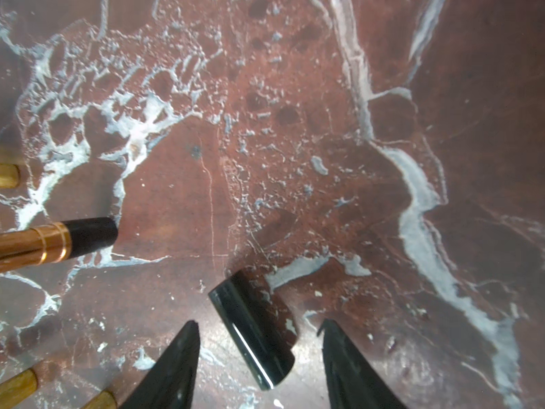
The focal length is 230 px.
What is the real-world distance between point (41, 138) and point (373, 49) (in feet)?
0.726

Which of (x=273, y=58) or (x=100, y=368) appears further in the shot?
(x=100, y=368)

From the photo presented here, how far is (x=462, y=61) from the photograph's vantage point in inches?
3.76

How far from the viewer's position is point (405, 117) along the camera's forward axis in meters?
0.101

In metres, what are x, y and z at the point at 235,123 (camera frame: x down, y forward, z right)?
(-0.040, 0.120, -0.020)

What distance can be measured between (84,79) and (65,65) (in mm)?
21

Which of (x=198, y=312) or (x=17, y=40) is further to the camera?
(x=17, y=40)

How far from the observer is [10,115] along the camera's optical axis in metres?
0.165

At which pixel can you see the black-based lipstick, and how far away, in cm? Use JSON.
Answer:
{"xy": [26, 247], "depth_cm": 9.9}

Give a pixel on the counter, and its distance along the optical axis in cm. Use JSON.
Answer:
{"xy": [291, 142], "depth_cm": 11.3}

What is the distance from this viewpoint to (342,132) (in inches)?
4.24

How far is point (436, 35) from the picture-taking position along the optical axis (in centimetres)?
9.7

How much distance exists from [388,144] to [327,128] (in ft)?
0.089

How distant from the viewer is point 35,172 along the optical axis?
0.527 feet

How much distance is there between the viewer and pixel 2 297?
0.586 ft

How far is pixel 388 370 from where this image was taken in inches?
4.26

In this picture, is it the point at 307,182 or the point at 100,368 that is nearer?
the point at 307,182

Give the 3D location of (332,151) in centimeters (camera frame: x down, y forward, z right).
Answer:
(-2.3, 10.9, 2.8)

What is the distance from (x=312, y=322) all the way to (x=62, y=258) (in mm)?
133
